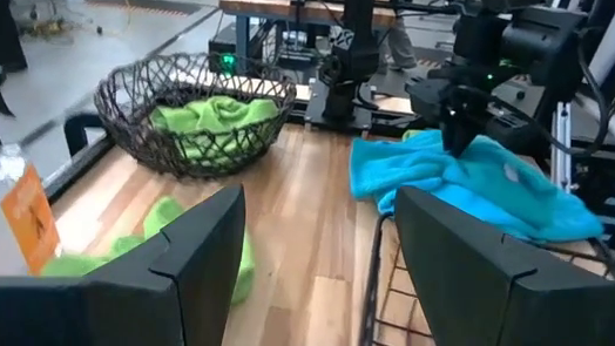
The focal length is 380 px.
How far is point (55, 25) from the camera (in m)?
3.795
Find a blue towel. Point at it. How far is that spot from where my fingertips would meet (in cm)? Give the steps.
Where the fingertips would meet: pixel (325, 204), depth ≈ 11.0 cm
Blue towel: pixel (487, 182), depth ≈ 49.9 cm
Ahead = object depth - fingertip depth = 49.9 - 11.0 = 38.9 cm
Right of the fingertips ≈ 25.1 cm
Down from the fingertips ≈ 4.0 cm
Distance = sqrt(ahead^2 + right^2 + down^2) = sqrt(38.9^2 + 25.1^2 + 4.0^2) = 46.5 cm
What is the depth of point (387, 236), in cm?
50.7
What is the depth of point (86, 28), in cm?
391.6
